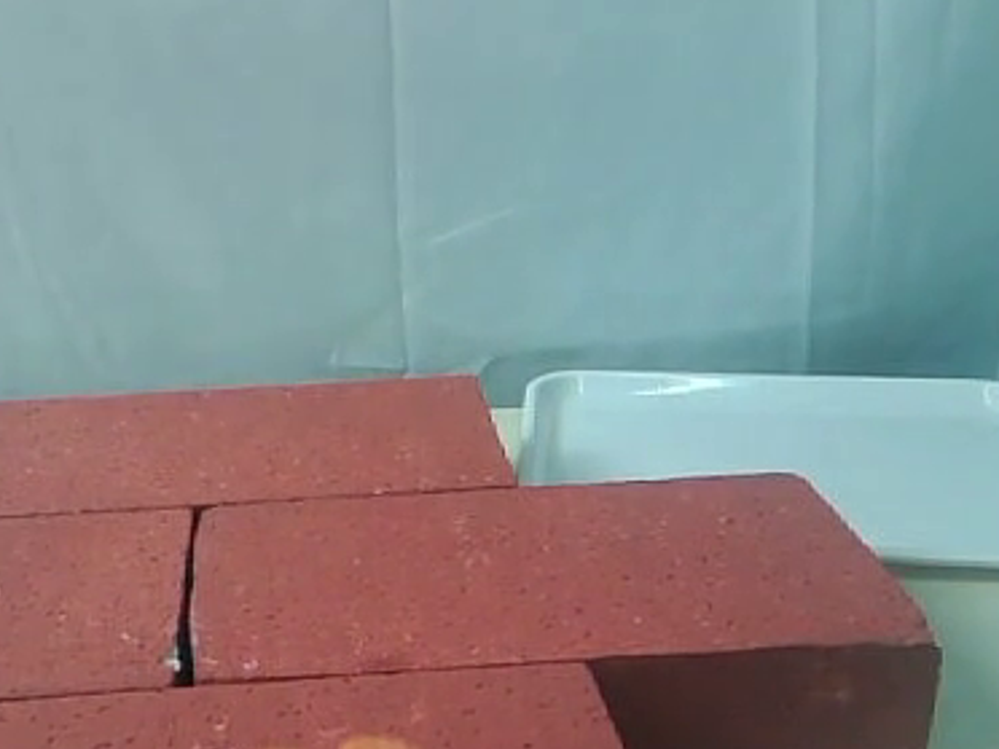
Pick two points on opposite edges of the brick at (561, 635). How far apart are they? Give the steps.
Real size ≈ 23.2 cm
Edge pixels: (198, 656), (922, 616)
Size in pixels = sqrt((922 - 198)^2 + (656 - 616)^2) = 725 px
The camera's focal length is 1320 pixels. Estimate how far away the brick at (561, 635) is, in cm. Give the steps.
Depth = focal length * real size / size in pixels = 1320 * 23.2 / 725 = 42.2 cm
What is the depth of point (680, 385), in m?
0.711
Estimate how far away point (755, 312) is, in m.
0.719
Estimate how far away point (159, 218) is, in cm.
68.7
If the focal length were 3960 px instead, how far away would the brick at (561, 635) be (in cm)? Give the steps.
Depth = focal length * real size / size in pixels = 3960 * 23.2 / 725 = 126.7 cm
